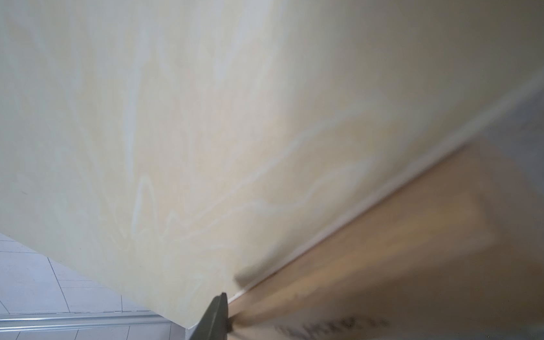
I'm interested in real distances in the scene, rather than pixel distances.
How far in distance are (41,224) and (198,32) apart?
15.5 cm

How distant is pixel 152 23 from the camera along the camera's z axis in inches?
1.65

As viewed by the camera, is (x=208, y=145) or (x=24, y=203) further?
(x=24, y=203)

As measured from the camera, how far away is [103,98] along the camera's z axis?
5.4 centimetres

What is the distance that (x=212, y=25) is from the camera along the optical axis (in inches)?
1.58

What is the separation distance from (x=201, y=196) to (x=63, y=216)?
94mm

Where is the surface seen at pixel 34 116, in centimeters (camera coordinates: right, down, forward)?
(-7.4, -1.5, 6.5)

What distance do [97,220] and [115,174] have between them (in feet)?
0.148

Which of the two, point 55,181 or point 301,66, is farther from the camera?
point 55,181

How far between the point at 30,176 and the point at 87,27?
82 mm

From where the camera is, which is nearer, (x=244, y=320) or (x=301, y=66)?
(x=301, y=66)

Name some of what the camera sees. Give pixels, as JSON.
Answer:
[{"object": "printed wooden ledge bar", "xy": [398, 260]}]

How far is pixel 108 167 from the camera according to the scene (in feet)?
0.231

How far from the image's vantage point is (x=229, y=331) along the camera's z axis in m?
0.088

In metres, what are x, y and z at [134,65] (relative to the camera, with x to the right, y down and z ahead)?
(-0.030, -0.021, 0.047)

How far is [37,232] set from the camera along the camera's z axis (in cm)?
13.2

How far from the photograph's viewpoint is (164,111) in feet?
0.166

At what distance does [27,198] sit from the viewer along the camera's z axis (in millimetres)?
102
